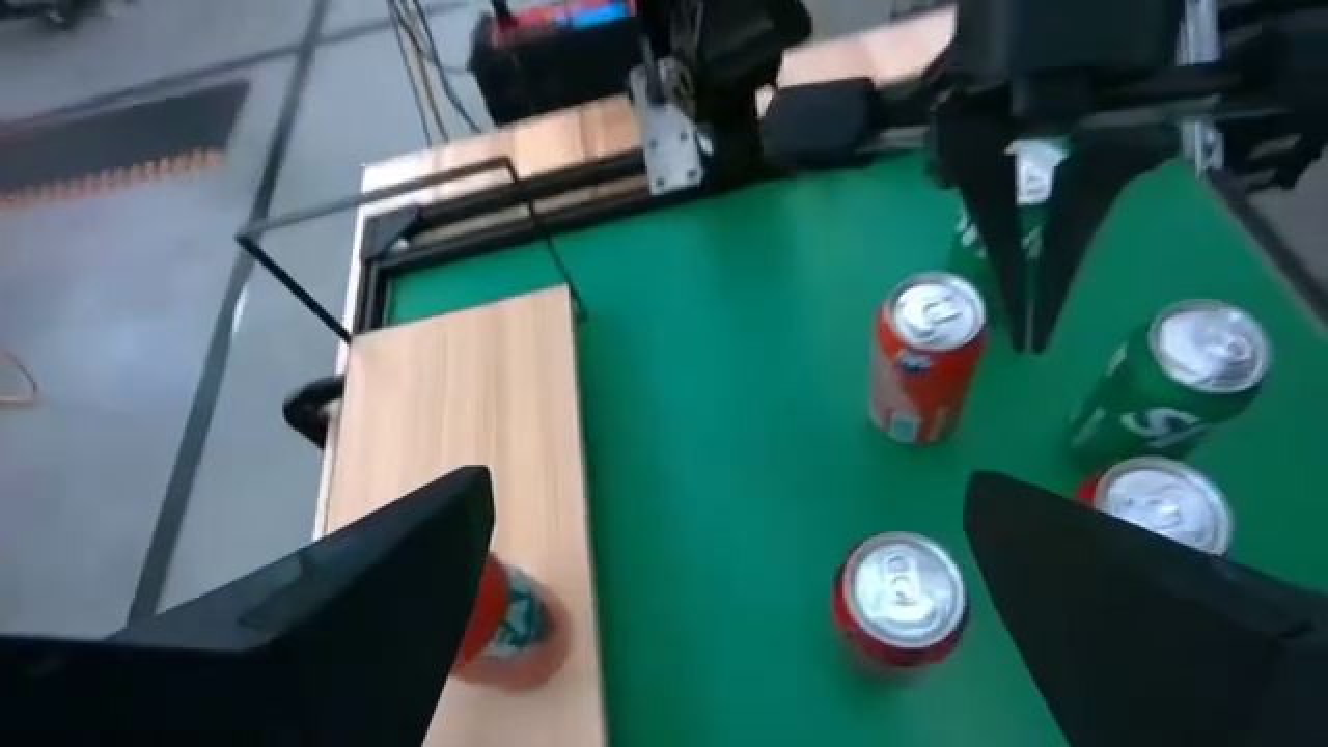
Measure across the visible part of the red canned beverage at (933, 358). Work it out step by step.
Actual size ≈ 5.7 cm
Endpoints: (874, 353), (976, 362)
Size in the image = sqrt((976 - 874)^2 + (362 - 353)^2) = 102 px
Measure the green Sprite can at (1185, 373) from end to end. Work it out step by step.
Actual size ≈ 12.8 cm
Endpoints: (1077, 458), (1253, 320)
Size in the image = sqrt((1253 - 1077)^2 + (458 - 320)^2) = 224 px
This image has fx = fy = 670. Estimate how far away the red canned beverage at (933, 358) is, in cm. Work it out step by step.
Distance = focal length * actual size / size in the image = 670 * 5.7 / 102 = 37.4 cm
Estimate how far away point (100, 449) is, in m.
1.783
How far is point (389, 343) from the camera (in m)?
0.563
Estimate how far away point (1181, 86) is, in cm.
20.8
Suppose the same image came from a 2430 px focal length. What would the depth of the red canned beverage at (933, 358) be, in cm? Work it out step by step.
Distance = focal length * actual size / size in the image = 2430 * 5.7 / 102 = 135.8 cm
